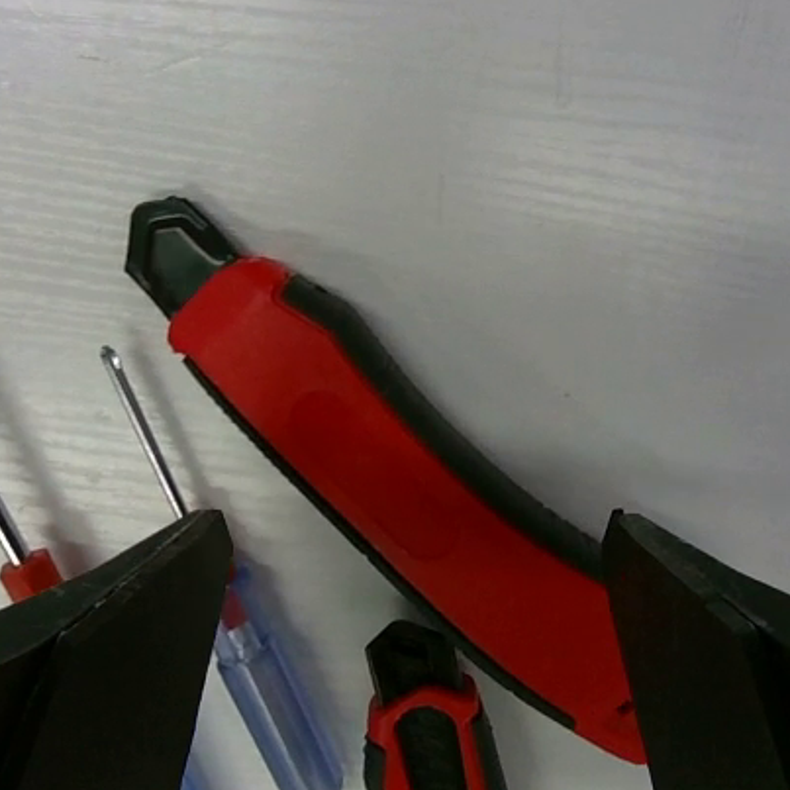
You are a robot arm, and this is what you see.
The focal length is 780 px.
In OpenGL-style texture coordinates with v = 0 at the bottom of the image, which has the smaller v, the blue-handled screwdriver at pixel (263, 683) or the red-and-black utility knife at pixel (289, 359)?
the blue-handled screwdriver
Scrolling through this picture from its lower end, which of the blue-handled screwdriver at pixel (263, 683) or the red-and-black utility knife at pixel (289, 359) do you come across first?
the blue-handled screwdriver
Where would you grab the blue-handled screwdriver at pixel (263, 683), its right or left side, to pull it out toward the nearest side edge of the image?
left
